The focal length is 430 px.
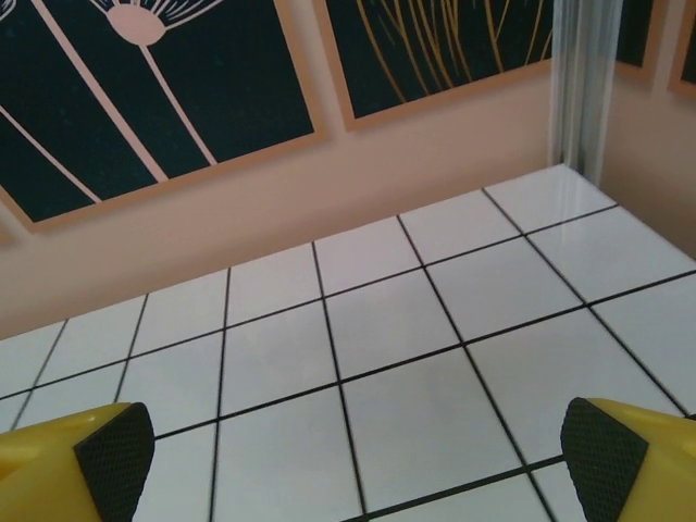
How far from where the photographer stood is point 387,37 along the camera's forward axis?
0.402m

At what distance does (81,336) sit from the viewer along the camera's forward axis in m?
0.464

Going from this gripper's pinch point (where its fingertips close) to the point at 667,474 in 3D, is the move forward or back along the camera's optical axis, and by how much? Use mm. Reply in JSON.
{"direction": "back", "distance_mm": 29}

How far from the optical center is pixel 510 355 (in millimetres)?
319

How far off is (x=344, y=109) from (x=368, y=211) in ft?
0.393

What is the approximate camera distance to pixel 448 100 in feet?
1.462

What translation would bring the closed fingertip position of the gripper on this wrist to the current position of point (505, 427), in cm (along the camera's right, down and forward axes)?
(10.1, 7.2, 18.6)

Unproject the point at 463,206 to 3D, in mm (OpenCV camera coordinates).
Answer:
(128, -66, 474)

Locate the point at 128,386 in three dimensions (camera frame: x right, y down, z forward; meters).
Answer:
(-0.200, 0.111, 0.390)

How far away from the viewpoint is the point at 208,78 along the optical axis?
39.5 centimetres

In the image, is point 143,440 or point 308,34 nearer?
point 143,440

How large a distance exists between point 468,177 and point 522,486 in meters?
0.341

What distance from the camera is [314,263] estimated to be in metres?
0.461

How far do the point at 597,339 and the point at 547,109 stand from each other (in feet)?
0.909

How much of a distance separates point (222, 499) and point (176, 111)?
337 millimetres

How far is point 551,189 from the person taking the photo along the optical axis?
45.8 cm

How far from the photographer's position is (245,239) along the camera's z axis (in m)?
0.498

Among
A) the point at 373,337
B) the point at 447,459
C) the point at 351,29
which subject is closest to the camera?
the point at 447,459

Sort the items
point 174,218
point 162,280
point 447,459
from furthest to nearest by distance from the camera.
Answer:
1. point 162,280
2. point 174,218
3. point 447,459

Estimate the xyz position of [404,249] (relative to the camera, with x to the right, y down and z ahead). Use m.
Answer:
(0.058, -0.017, 0.443)

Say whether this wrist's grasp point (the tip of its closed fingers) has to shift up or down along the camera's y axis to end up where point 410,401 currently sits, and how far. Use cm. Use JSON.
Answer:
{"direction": "down", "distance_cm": 6.4}

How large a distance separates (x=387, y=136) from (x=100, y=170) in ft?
0.967

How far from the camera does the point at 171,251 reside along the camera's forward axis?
49.1 centimetres

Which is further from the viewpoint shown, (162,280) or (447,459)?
(162,280)

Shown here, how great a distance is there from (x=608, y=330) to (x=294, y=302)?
26.8cm

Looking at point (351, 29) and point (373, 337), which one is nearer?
point (373, 337)

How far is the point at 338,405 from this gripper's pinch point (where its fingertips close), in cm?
24.1
